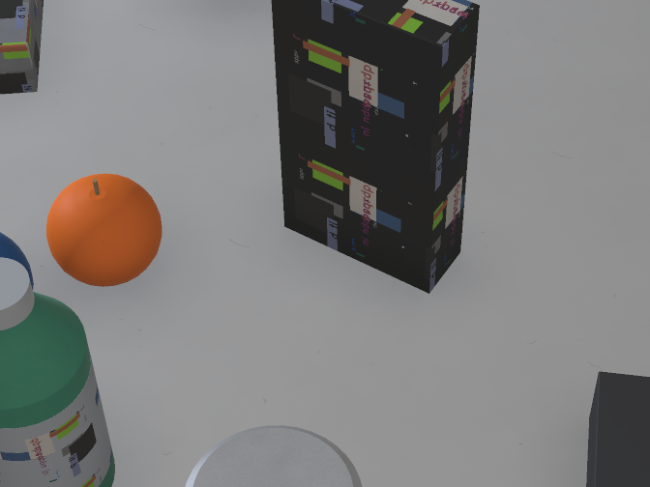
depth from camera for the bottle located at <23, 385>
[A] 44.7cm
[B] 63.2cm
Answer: [B] 63.2cm
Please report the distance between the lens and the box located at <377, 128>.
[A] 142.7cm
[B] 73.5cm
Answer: [B] 73.5cm
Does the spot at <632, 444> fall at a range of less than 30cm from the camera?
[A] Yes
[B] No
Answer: [B] No
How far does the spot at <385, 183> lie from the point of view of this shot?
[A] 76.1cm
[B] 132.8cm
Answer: [A] 76.1cm
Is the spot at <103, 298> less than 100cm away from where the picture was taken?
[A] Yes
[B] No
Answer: [A] Yes
